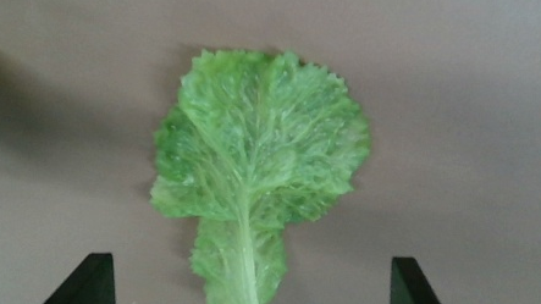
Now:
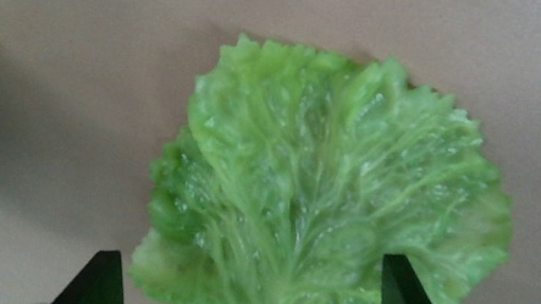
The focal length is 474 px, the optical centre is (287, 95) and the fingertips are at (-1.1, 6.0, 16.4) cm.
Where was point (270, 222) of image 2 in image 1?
[234, 154]
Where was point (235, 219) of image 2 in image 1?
[211, 159]
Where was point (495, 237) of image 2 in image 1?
[361, 142]
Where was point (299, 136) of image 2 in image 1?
[243, 102]
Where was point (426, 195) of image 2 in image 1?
[321, 125]
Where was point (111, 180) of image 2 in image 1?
[127, 150]
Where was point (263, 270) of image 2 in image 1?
[233, 184]
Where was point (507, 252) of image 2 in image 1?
[369, 149]
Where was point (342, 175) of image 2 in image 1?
[271, 120]
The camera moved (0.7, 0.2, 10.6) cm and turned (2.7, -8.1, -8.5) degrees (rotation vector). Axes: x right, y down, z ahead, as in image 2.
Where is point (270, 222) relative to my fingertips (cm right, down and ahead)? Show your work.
Same point in image 1: (234, 154)
Lens distortion: small
Corrected for the turn = (234, 154) rotated by (-2.7, 8.1, 8.5) degrees = (291, 173)
Parallax in y = 173 - 222 = -49 px
Pixels from centre = 173 - 95 = 78 px
Depth = (focal length * move down - pixels from centre * move ahead) / parallax = (474 * 0.2 - 78 * 10.6) / (-49) = (94.8 - 826.8) / (-49) = -732 / (-49) = 14.9 cm
Right of the camera = (x - centre x) * depth / focal length = (270 - 287) * 14.9 / 474 = -0.5 cm
Down from the camera = (y - centre y) * depth / focal length = (222 - 95) * 14.9 / 474 = 4.0 cm
Offset = (right, down, depth) - fingertips = (-0.5, 4.0, 14.9) - (-1.1, 6.0, 16.4) = (0.6, -2.0, -1.5) cm
Between the fingers? no
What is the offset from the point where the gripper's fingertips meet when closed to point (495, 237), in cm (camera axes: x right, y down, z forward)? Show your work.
Same point in image 1: (361, 142)
Lens distortion: small
Corrected for the turn = (361, 142) rotated by (-2.7, 8.1, 8.5) degrees = (422, 182)
Parallax in x = 422 - 495 = -73 px
Pixels from centre = 422 - 287 = 135 px
Depth = (focal length * move right - pixels from centre * move ahead) / parallax = (474 * 0.7 - 135 * 10.6) / (-73) = (331.8 - 1431) / (-73) = -1099.2 / (-73) = 15.1 cm
Right of the camera = (x - centre x) * depth / focal length = (495 - 287) * 15.1 / 474 = 6.6 cm
Down from the camera = (y - centre y) * depth / focal length = (237 - 95) * 15.1 / 474 = 4.5 cm
Offset = (right, down, depth) - fingertips = (6.6, 4.5, 15.1) - (-1.1, 6.0, 16.4) = (7.7, -1.5, -1.3) cm
Between the fingers? no
